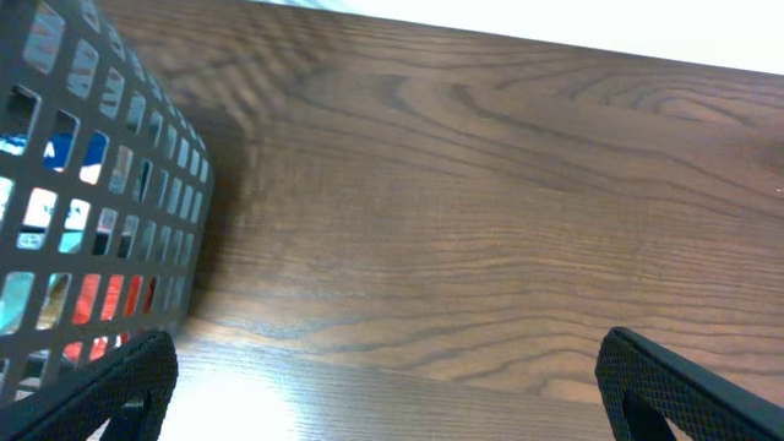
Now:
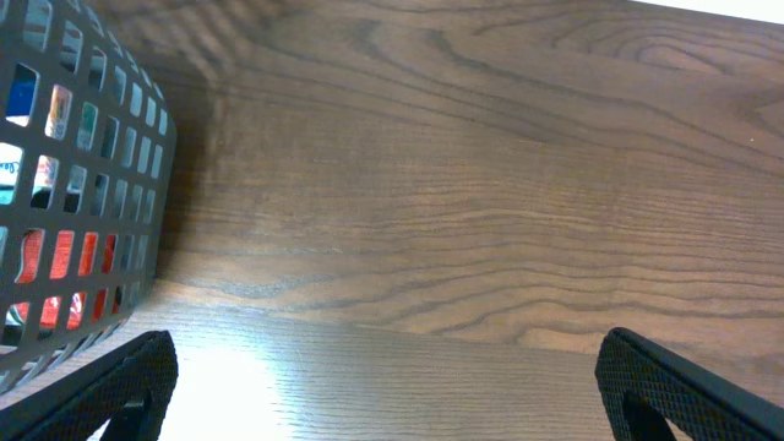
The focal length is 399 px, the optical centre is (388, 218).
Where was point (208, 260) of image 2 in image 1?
[238, 300]
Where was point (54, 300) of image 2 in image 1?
[100, 340]
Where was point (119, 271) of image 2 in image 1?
[157, 311]
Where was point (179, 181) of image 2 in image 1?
[214, 224]
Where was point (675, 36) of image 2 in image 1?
[693, 89]
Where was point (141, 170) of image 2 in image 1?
[182, 216]
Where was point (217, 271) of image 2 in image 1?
[245, 311]
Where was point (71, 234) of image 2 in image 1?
[120, 277]
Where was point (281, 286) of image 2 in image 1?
[306, 327]
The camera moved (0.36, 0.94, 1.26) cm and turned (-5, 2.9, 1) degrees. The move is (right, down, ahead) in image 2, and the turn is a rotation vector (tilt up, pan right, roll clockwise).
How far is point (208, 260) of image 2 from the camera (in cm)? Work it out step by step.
Match in image 1: (238, 300)
Lens distortion: small
Corrected for the turn = (238, 300) rotated by (5, -2.9, -1) degrees = (218, 268)
Shift in x = 218 - 208 = 10 px
Pixels from centre = 218 - 388 = -170 px
Depth = (focal length · move right - pixels from centre · move ahead) / shift = (399 · 0.36 - (-170) · 1.26) / 10 = (143.64 - (-214.2)) / 10 = 357.84 / 10 = 35.8 cm
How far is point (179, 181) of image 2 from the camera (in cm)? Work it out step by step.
Match in image 1: (214, 224)
Lens distortion: small
Corrected for the turn = (214, 224) rotated by (5, -2.9, -1) degrees = (189, 192)
Shift in y = 192 - 181 = 11 px
Pixels from centre = 192 - 218 = -26 px
Depth = (focal length · move down - pixels from centre · move ahead) / shift = (399 · 0.94 - (-26) · 1.26) / 11 = (375.06 - (-32.76)) / 11 = 407.82 / 11 = 37.1 cm
